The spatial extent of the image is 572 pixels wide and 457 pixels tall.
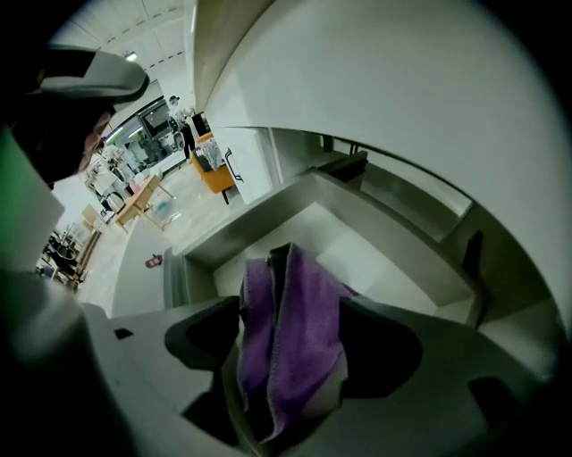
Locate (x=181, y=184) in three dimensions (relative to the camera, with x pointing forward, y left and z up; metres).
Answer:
(1.925, 1.858, 0.805)

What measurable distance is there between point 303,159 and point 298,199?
60 mm

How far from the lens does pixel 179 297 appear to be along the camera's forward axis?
101mm

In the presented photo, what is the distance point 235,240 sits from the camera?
175 millimetres

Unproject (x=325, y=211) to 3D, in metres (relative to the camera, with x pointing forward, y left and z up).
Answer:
(0.201, -0.058, 0.028)

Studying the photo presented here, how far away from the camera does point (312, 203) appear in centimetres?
21.6

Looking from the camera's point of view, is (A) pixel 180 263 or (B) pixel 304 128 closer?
(B) pixel 304 128

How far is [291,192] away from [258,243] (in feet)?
0.286

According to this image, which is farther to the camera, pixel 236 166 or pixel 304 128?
pixel 236 166

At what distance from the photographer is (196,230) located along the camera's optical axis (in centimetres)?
109.6

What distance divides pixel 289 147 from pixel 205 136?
249.6cm

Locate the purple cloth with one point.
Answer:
(290, 330)

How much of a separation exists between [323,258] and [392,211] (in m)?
0.093

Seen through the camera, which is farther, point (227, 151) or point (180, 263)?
point (227, 151)

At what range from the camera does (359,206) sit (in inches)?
5.36

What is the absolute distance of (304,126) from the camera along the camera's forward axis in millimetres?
74

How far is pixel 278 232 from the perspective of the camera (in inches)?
7.79

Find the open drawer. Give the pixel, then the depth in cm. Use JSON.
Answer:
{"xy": [363, 246], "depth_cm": 15.6}

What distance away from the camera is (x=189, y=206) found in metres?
1.390
